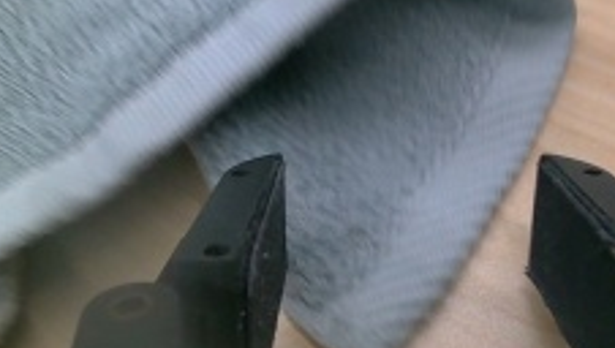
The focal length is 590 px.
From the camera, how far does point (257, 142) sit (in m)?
0.134

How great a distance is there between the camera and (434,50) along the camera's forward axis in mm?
131

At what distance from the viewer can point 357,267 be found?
108 mm

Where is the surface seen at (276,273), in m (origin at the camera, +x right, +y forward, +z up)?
(-0.004, 0.088, -0.015)

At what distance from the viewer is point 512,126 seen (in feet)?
0.376

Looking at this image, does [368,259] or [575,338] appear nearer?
[575,338]

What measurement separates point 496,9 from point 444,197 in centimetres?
5.0

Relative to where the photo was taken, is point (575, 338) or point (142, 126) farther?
point (142, 126)

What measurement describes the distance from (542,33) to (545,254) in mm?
59

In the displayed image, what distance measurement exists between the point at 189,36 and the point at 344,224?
2.35 inches

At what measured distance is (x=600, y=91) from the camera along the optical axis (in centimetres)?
13.1

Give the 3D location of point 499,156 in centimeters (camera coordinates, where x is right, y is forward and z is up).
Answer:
(3.7, 11.1, 0.3)

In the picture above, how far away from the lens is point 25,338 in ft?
0.465

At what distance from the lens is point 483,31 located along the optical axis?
0.130 meters

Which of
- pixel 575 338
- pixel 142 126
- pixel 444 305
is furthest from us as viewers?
pixel 142 126

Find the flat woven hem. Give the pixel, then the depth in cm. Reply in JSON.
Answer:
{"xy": [232, 72], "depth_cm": 12.4}

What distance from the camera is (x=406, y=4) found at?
140 mm

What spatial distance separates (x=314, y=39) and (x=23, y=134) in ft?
0.241
